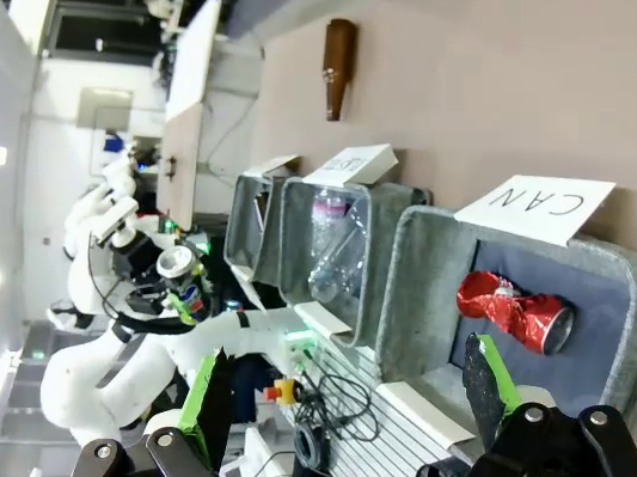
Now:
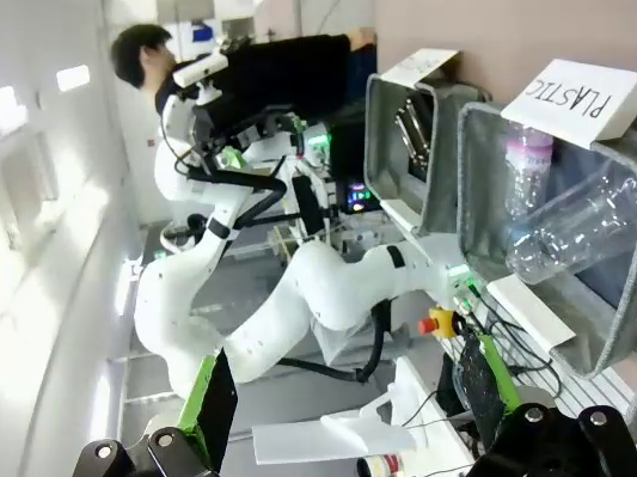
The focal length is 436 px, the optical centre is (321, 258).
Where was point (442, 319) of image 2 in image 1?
[285, 387]
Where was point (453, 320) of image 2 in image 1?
[294, 387]
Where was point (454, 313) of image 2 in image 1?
[294, 381]
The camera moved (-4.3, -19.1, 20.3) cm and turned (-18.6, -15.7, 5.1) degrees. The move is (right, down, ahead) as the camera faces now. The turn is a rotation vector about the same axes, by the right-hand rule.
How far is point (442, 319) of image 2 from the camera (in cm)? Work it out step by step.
Match in image 1: (285, 387)
Lens distortion: small
With the camera's turn undone = (285, 387) rotated by (18.6, 15.7, -5.1) degrees = (411, 239)
Disparity in y = 239 - 319 = -80 px
Pixels from centre = 239 - 258 = -19 px
Depth = (focal length * move down - pixels from centre * move ahead) / disparity = (436 * (-19.1) - (-19) * 20.3) / (-80) = (-8327.6 - (-385.7)) / (-80) = -7941.9 / (-80) = 99.3 cm
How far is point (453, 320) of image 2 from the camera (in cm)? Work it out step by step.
Match in image 1: (294, 387)
Lens distortion: small
With the camera's turn undone = (294, 387) rotated by (18.6, 15.7, -5.1) degrees = (420, 239)
Disparity in y = 239 - 320 = -81 px
Pixels from centre = 239 - 258 = -19 px
Depth = (focal length * move down - pixels from centre * move ahead) / disparity = (436 * (-19.1) - (-19) * 20.3) / (-81) = (-8327.6 - (-385.7)) / (-81) = -7941.9 / (-81) = 98.0 cm
